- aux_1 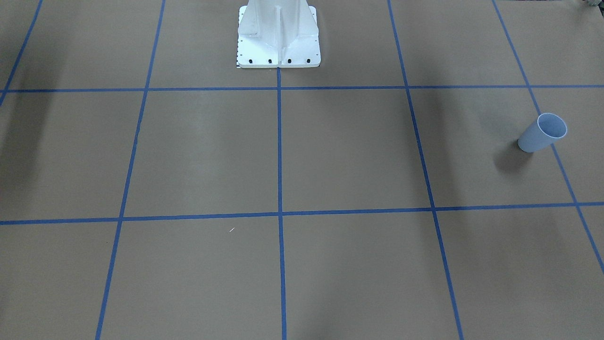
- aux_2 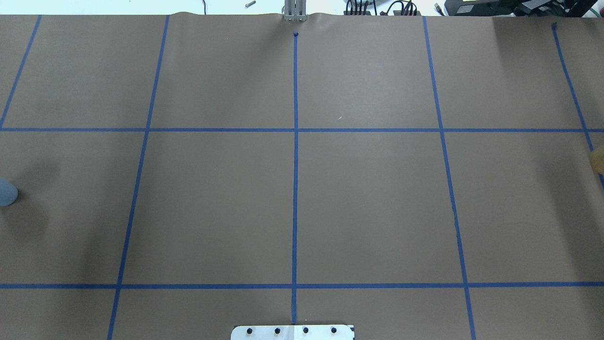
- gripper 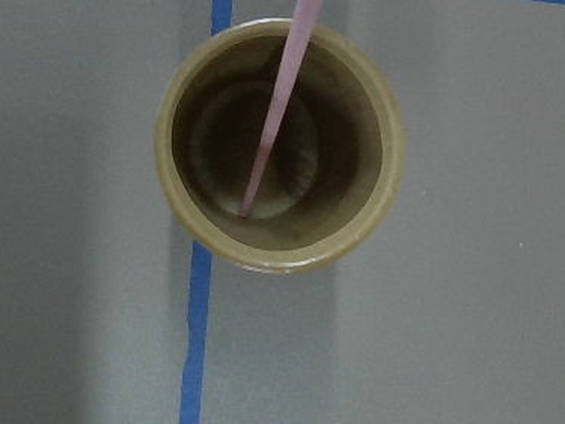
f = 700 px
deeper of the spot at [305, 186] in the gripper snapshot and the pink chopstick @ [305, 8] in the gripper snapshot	The spot at [305, 186] in the gripper snapshot.
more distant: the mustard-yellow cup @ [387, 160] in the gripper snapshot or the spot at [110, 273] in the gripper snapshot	The spot at [110, 273] in the gripper snapshot.
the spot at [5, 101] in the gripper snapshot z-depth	33.7 cm.
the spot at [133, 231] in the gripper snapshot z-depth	34.9 cm.
